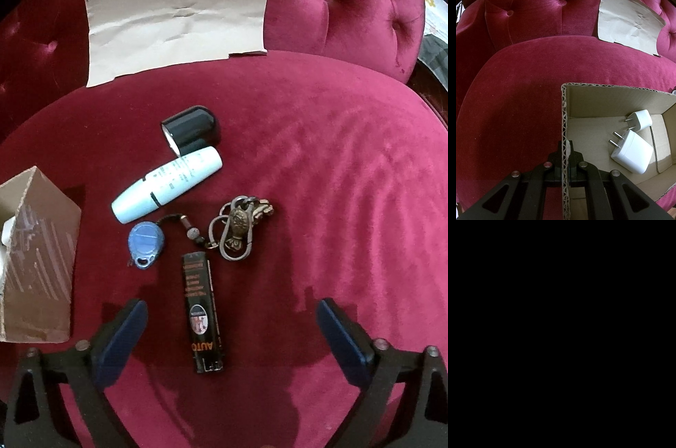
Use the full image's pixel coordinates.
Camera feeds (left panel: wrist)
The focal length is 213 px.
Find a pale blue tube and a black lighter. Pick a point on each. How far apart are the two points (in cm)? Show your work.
Pale blue tube: at (168, 184), depth ≈ 14.0 cm
Black lighter: at (204, 314), depth ≈ 12.4 cm
Difference across the image ≈ 8.8 cm
Depth difference = 14.0 - 12.4 = 1.6 cm
Distance = √(difference across the image² + depth difference²) = √(8.8² + 1.6²) = 8.9 cm
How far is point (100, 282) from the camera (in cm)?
13.8
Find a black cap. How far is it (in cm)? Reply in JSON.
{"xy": [192, 130], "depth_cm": 14.1}
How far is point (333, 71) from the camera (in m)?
0.231
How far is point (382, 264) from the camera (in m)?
0.141
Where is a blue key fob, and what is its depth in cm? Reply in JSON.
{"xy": [146, 243], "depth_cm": 14.2}
